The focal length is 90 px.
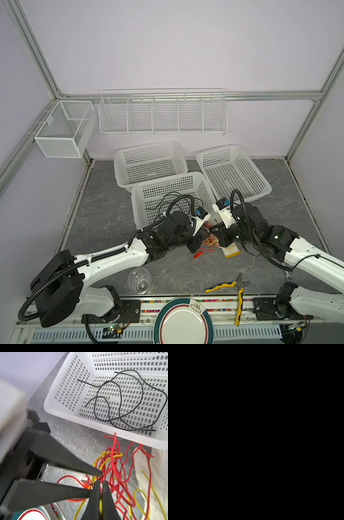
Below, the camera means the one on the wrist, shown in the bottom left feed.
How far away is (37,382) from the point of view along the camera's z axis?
0.59 m

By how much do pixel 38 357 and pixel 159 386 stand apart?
612 millimetres

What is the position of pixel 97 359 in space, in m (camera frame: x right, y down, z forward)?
(0.051, -0.257, 0.327)

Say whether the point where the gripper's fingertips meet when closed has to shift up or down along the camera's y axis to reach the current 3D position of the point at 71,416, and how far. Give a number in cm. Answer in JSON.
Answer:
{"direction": "up", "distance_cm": 9.1}

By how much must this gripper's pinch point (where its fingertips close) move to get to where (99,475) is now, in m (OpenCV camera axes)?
(0.004, -0.004, 0.018)

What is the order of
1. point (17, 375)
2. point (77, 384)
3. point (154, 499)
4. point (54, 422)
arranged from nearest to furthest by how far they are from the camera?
point (154, 499), point (77, 384), point (54, 422), point (17, 375)

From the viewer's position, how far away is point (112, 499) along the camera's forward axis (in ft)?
0.21

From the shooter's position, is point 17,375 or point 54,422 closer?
point 54,422

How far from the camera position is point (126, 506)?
0.692 feet

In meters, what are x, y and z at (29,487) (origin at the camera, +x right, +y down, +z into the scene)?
(-0.042, 0.038, 0.084)

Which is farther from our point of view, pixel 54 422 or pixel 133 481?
pixel 54 422

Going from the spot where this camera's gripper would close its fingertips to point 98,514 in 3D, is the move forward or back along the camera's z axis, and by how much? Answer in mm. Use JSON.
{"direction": "back", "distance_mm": 37}

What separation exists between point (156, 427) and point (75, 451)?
0.25 metres

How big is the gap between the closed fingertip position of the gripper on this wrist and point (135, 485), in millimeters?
171

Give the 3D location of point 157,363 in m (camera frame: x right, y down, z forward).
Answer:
(0.212, -0.200, 0.236)

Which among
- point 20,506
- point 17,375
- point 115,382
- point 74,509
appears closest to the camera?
point 20,506

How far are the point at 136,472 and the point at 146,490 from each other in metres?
0.04

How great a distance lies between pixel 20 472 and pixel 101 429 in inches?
5.33

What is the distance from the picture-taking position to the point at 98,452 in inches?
11.17

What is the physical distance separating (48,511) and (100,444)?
242 millimetres

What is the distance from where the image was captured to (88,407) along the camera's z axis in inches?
13.52

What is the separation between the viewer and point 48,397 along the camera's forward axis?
29.9 cm

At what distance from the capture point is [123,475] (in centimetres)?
23.2

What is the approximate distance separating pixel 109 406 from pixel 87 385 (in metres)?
0.14

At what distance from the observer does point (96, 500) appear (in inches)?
2.70

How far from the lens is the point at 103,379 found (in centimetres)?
34.6

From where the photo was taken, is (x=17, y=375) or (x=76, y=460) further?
(x=17, y=375)
